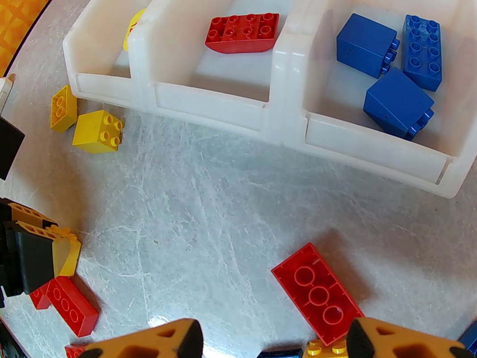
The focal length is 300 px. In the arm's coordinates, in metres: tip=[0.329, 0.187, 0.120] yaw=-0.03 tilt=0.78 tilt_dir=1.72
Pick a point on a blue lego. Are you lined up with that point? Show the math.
Blue lego: pixel (366, 46)
Going straight down, the gripper lands at: (298, 293)
Error right in the picture ≈ 0.060 m
Error up in the picture ≈ 0.165 m
Picture right, in the arm's axes = (cos(yaw), sin(yaw)) = (cos(-0.03), sin(-0.03)) = (1.000, -0.030)
Picture up, in the arm's axes = (-sin(yaw), cos(yaw)) = (0.030, 1.000)
Move = error right × picture right + error up × picture up = 0.060 × (1.000, -0.030) + 0.165 × (0.030, 1.000) = (0.065, 0.163) m
Target = tip + move = (0.329, 0.187) + (0.065, 0.163) = (0.394, 0.350) m
Length of the move = √(0.065² + 0.163²) = 0.175 m
Lined up (within 0.02 m)? 0.175 ≥ 0.02, so no
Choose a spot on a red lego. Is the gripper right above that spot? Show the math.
Red lego: pixel (305, 276)
Going straight down, the gripper lands at: (298, 293)
Error right in the picture ≈ 0.006 m
Error up in the picture ≈ 0.011 m
Picture right, in the arm's axes = (cos(yaw), sin(yaw)) = (cos(-0.03), sin(-0.03)) = (1.000, -0.030)
Picture up, in the arm's axes = (-sin(yaw), cos(yaw)) = (0.030, 1.000)
Move = error right × picture right + error up × picture up = 0.006 × (1.000, -0.030) + 0.011 × (0.030, 1.000) = (0.006, 0.011) m
Target = tip + move = (0.329, 0.187) + (0.006, 0.011) = (0.335, 0.198) m
Length of the move = √(0.006² + 0.011²) = 0.013 m
Lined up (within 0.02 m)? 0.013 < 0.02, so yes
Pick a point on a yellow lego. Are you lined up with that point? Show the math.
Yellow lego: pixel (96, 135)
Going straight down, the gripper lands at: (298, 293)
Error right in the picture ≈ -0.174 m
Error up in the picture ≈ 0.124 m
Picture right, in the arm's axes = (cos(yaw), sin(yaw)) = (cos(-0.03), sin(-0.03)) = (1.000, -0.030)
Picture up, in the arm's axes = (-sin(yaw), cos(yaw)) = (0.030, 1.000)
Move = error right × picture right + error up × picture up = -0.174 × (1.000, -0.030) + 0.124 × (0.030, 1.000) = (-0.170, 0.129) m
Target = tip + move = (0.329, 0.187) + (-0.170, 0.129) = (0.159, 0.316) m
Length of the move = √((-0.170)² + 0.129²) = 0.213 m
Lined up (within 0.02 m)? 0.213 ≥ 0.02, so no
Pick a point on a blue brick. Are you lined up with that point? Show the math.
Blue brick: pixel (394, 101)
Going straight down, the gripper lands at: (298, 293)
Error right in the picture ≈ 0.071 m
Error up in the picture ≈ 0.118 m
Picture right, in the arm's axes = (cos(yaw), sin(yaw)) = (cos(-0.03), sin(-0.03)) = (1.000, -0.030)
Picture up, in the arm's axes = (-sin(yaw), cos(yaw)) = (0.030, 1.000)
Move = error right × picture right + error up × picture up = 0.071 × (1.000, -0.030) + 0.118 × (0.030, 1.000) = (0.075, 0.116) m
Target = tip + move = (0.329, 0.187) + (0.075, 0.116) = (0.404, 0.303) m
Length of the move = √(0.075² + 0.116²) = 0.138 m
Lined up (within 0.02 m)? 0.138 ≥ 0.02, so no
